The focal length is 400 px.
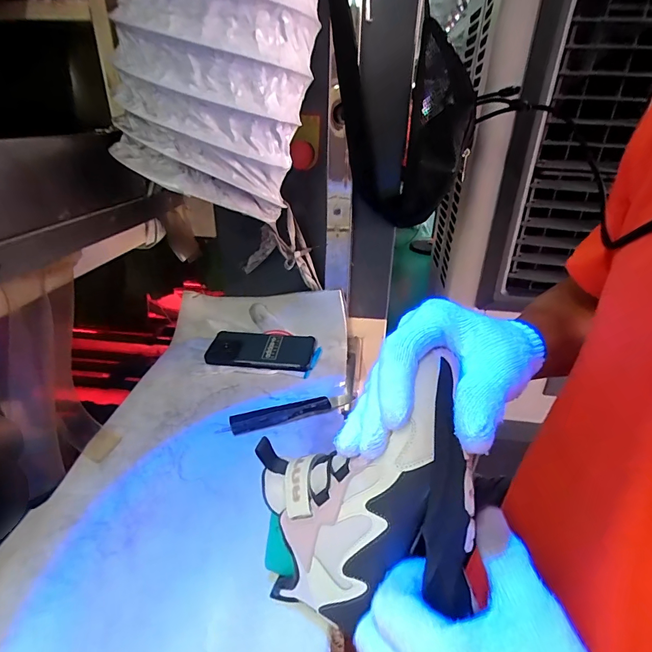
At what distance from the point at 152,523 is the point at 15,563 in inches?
4.38

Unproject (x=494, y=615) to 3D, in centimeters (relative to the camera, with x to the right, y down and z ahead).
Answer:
(9.7, 16.7, 22.9)

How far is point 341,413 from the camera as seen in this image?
1.746ft

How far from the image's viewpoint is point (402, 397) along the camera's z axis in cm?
24.4

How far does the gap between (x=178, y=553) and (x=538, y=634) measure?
289 millimetres

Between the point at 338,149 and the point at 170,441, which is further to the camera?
the point at 338,149

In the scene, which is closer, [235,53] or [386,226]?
[235,53]

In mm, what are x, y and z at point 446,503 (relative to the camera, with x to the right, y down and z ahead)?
(75, 110, 247)

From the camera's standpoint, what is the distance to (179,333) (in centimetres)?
70.0

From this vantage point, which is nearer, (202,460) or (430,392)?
(430,392)

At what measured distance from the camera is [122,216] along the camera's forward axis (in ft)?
1.613

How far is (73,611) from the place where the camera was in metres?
0.313

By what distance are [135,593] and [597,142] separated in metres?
0.839

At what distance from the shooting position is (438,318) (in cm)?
26.9

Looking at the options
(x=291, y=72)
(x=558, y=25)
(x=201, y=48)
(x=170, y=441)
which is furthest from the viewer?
(x=558, y=25)

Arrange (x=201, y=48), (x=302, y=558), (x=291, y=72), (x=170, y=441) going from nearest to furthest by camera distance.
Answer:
(x=302, y=558), (x=201, y=48), (x=291, y=72), (x=170, y=441)

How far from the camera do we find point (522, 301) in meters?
0.753

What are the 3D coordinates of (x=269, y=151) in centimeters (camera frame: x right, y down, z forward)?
(-6.4, -19.7, 44.7)

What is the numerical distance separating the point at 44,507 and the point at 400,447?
1.212 feet

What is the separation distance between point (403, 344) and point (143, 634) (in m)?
0.295

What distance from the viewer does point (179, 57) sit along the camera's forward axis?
0.377 metres

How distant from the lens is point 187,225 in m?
0.665

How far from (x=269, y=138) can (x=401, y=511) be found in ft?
1.303
